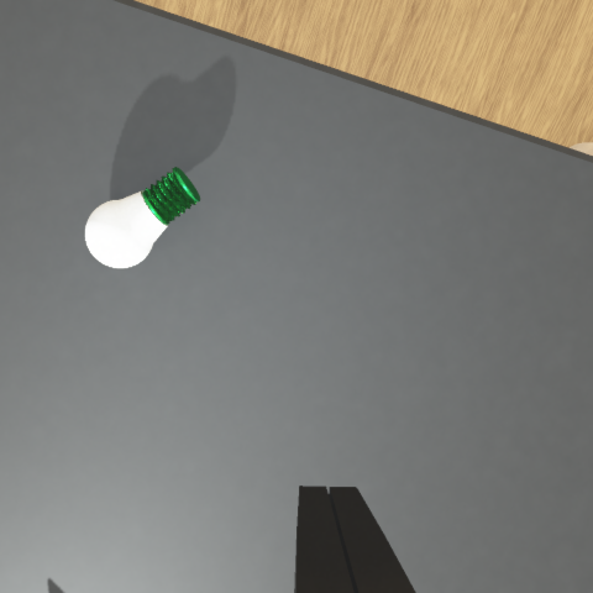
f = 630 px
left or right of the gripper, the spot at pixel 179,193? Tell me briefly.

From what I can see, left.

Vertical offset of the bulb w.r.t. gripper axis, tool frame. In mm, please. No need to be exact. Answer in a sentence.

It's 65 millimeters up.

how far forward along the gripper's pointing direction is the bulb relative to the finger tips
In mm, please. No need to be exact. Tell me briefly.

Around 31 millimeters forward.

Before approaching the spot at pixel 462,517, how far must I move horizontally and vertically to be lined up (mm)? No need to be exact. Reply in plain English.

50 millimeters to the right and 35 millimeters down, then it's aligned.

